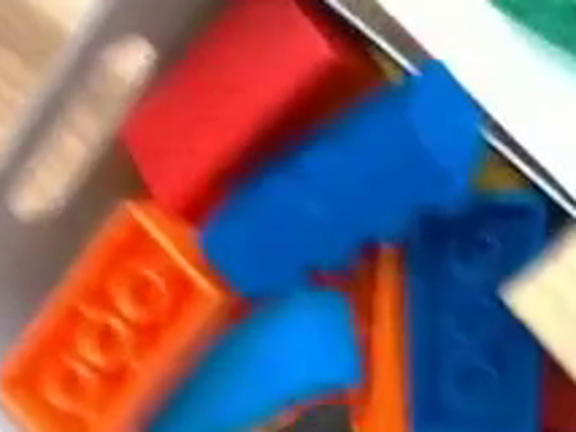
The spot at <363, 409> has a depth from the camera of 8.9 in.
The spot at <44, 144> is at a depth of 9.3 in.
Judging by eye, the spot at <358, 417> is 9.0 in from the camera.
From the viewpoint of this photo, the spot at <36, 217> is 9.9 in away.
The depth of the spot at <320, 214> is 8.1 in.
From the spot at <36, 217> to the spot at <320, 214> it is 3.4 in.
